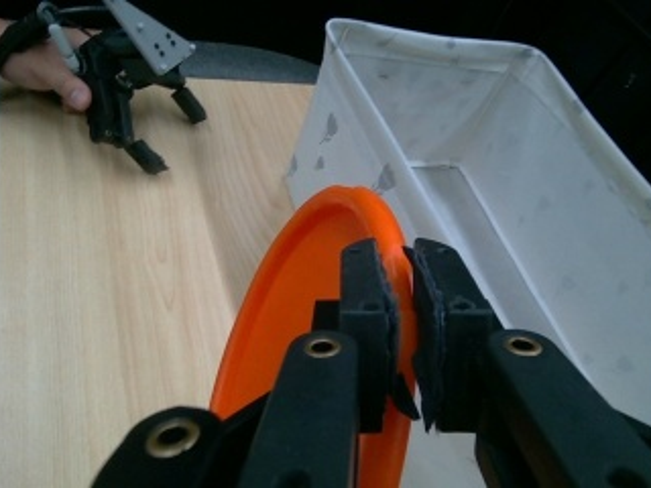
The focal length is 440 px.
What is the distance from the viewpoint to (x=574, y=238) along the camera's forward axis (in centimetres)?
47.5

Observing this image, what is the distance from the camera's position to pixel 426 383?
0.273 feet

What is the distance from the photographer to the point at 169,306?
15.72 inches

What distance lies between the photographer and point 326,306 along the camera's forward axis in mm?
97

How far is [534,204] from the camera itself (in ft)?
1.70

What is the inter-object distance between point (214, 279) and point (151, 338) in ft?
0.25

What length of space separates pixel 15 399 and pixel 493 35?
1631 mm

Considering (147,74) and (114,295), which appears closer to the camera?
(114,295)

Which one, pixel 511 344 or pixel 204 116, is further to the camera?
pixel 204 116

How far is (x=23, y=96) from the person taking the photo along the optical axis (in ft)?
1.59

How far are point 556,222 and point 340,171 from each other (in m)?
0.28

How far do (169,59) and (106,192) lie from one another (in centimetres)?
14.1

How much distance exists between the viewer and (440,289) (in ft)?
0.28

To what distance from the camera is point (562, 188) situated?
0.48m

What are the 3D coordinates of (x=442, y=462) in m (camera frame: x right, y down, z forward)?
(0.078, 0.145, 0.288)

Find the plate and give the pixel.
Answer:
[285,306]

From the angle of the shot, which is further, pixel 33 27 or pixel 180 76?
pixel 180 76

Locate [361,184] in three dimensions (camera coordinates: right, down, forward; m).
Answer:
(0.029, -0.047, 0.346)
